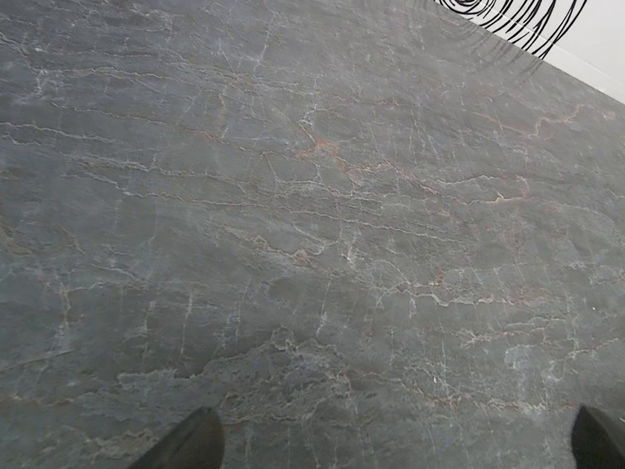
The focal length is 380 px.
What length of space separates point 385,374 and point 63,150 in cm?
19.5

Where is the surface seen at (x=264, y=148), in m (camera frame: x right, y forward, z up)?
(-0.028, 0.252, 0.052)

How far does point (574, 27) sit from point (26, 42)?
567 millimetres

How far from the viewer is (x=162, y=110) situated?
248 mm

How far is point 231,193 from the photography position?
0.756 ft

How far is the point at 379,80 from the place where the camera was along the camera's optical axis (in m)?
0.317

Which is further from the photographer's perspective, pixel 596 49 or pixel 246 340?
pixel 596 49

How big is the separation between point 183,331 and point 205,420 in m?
0.098

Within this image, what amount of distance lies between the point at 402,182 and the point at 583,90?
1.175 ft

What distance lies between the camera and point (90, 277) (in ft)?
0.638

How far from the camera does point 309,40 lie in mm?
319

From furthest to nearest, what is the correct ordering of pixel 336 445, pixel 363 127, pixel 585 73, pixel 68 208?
pixel 585 73
pixel 363 127
pixel 68 208
pixel 336 445

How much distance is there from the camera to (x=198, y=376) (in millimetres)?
183

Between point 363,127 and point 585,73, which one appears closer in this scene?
point 363,127

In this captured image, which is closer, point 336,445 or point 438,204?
point 336,445

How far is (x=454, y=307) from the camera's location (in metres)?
0.225

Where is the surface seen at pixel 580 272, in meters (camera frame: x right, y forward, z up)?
(0.212, 0.263, -0.030)

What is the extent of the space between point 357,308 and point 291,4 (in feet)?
0.873

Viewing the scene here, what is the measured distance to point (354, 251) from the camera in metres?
0.230

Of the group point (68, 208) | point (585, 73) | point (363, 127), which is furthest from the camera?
point (585, 73)

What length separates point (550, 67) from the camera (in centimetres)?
42.7

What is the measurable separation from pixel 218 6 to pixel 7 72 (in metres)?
0.141

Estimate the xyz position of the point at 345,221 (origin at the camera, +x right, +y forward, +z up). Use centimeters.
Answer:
(2.2, 23.8, 0.8)
